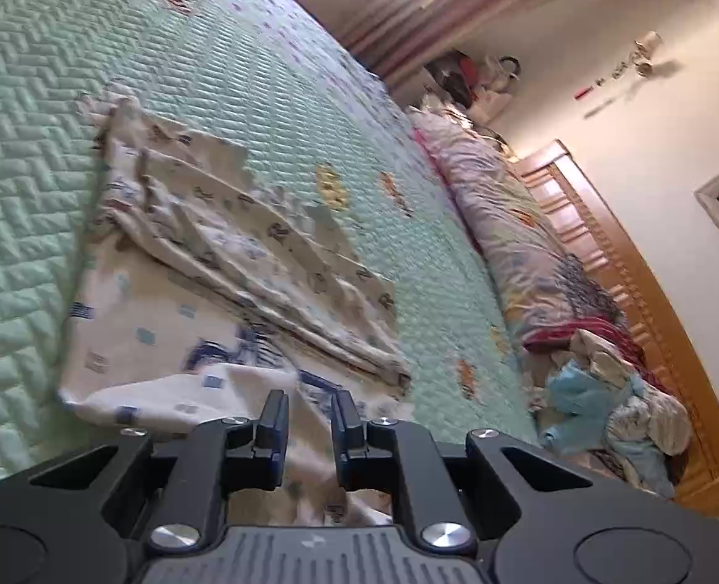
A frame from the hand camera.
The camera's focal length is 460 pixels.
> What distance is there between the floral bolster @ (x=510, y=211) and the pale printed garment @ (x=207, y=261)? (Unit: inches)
48.3
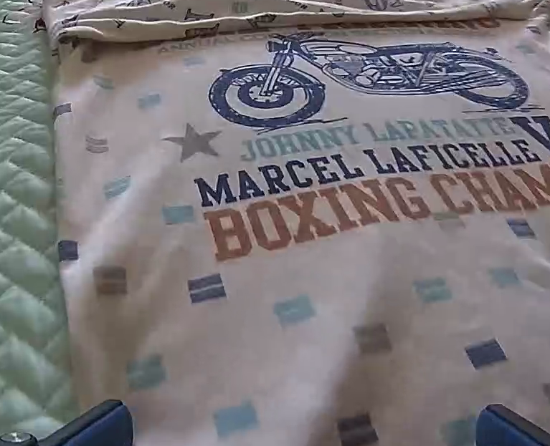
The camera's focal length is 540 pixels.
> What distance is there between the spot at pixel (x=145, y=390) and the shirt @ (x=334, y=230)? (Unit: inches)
3.5
